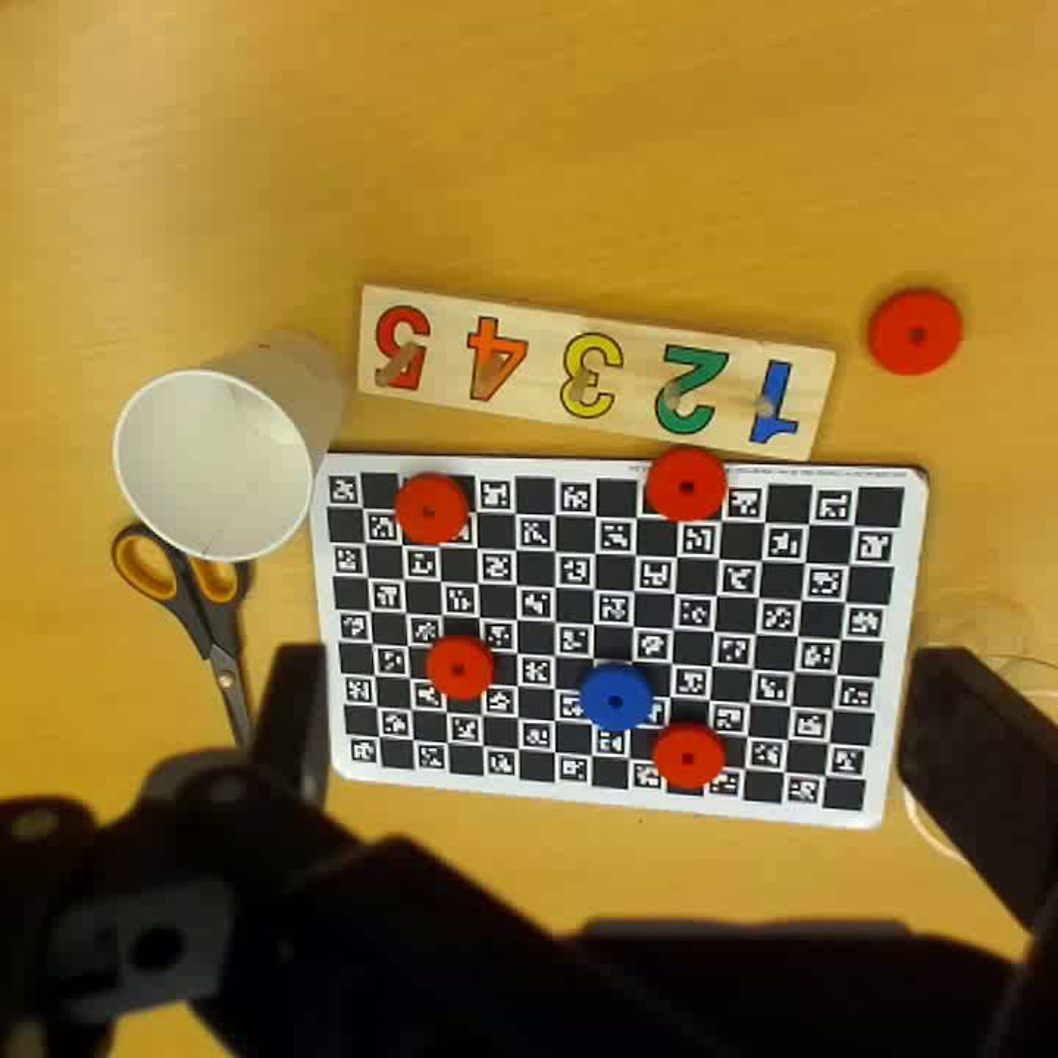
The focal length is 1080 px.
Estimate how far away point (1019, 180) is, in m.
0.43
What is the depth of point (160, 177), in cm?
51.2
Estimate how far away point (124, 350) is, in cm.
55.9
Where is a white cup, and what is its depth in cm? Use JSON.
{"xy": [231, 450], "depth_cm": 52.5}
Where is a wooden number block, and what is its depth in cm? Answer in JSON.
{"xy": [634, 376], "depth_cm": 49.5}
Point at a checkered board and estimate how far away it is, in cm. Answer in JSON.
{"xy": [609, 612], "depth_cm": 55.3}
